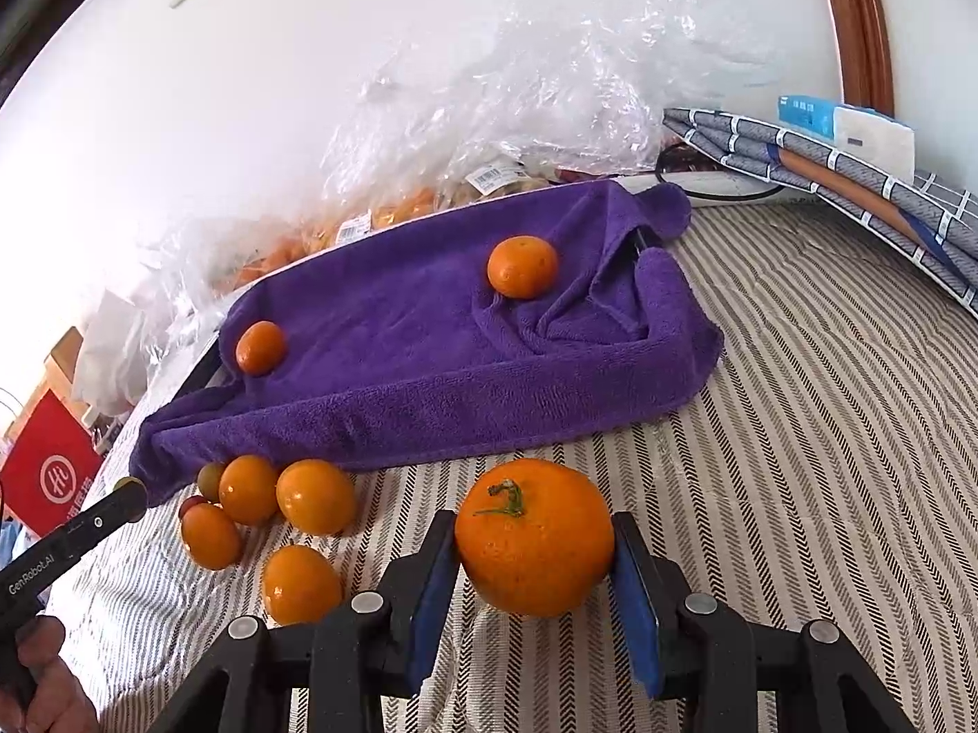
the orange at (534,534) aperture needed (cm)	3.9
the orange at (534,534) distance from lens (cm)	9.6
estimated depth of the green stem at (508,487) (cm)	10.3
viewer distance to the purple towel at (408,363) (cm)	22.3
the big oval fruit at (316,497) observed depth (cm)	14.8
